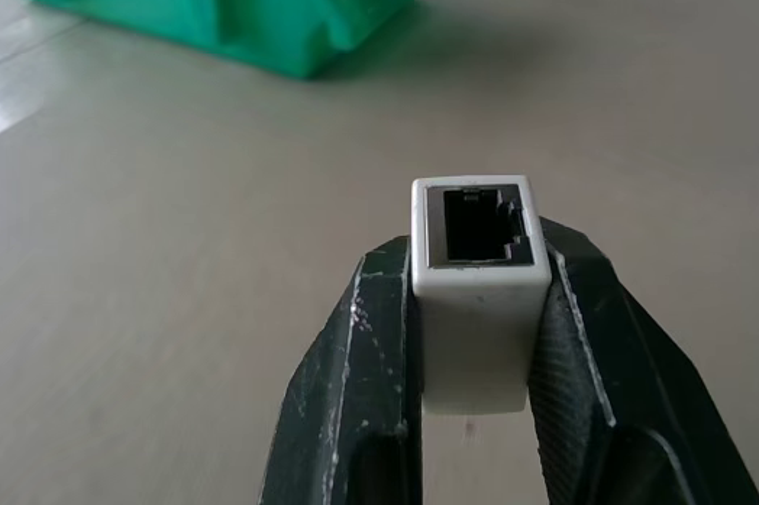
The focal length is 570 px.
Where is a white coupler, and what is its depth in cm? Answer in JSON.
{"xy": [478, 281], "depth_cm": 7.3}
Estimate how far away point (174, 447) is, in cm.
11.0
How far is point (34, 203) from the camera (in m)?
0.16
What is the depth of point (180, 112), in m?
0.20
